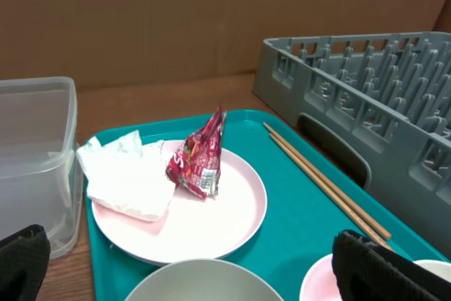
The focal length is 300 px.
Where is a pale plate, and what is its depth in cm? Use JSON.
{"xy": [242, 211], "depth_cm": 31.8}
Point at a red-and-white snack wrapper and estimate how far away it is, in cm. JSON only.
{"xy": [199, 158], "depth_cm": 35.6}
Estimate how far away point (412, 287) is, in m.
0.063
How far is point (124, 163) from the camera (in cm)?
31.7
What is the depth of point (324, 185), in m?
0.363
